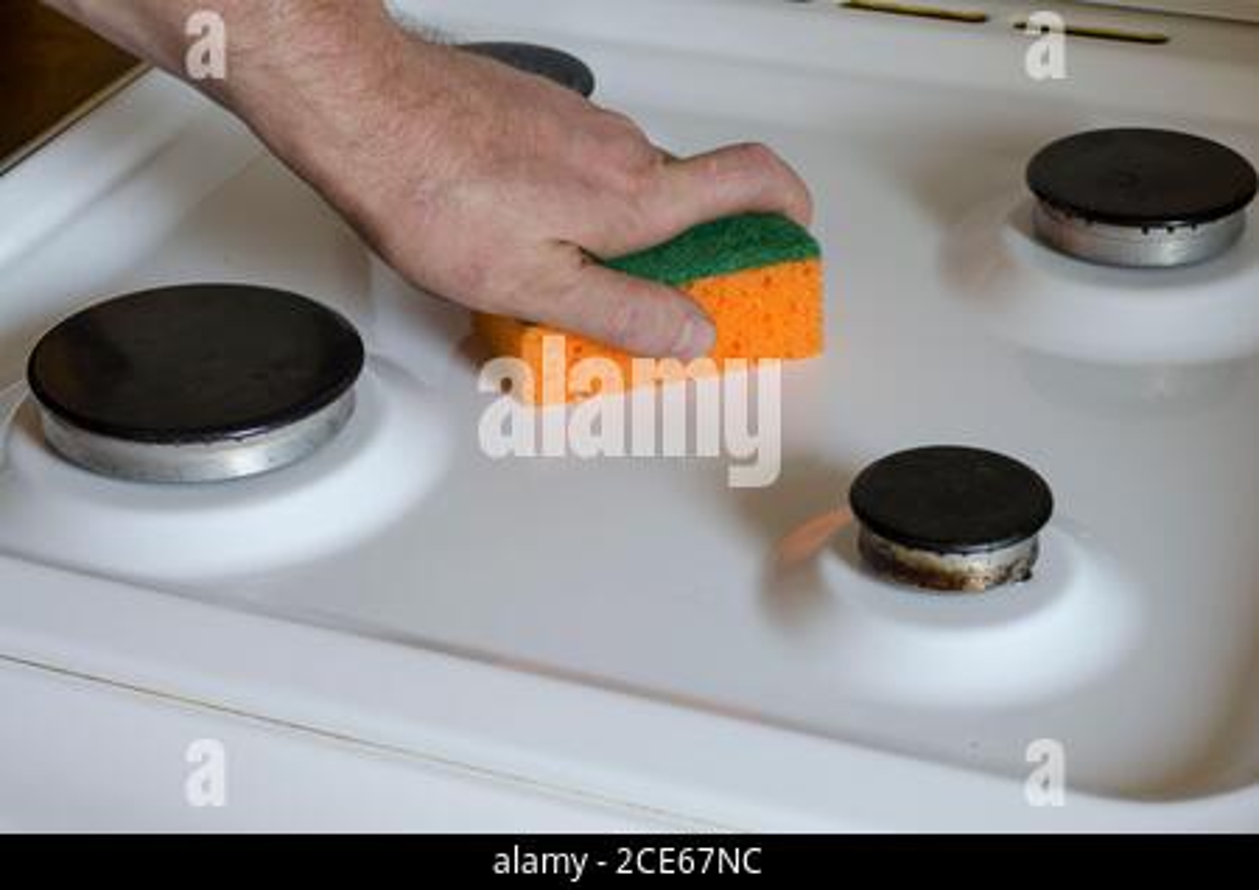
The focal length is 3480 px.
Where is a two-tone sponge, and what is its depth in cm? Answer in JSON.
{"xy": [717, 278], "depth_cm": 99.3}
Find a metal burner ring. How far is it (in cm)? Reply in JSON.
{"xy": [1137, 239], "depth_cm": 101.9}
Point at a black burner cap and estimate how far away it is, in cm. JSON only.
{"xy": [194, 365], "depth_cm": 93.5}
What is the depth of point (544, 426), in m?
0.970
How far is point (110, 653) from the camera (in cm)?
85.0
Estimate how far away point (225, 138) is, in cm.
111.8
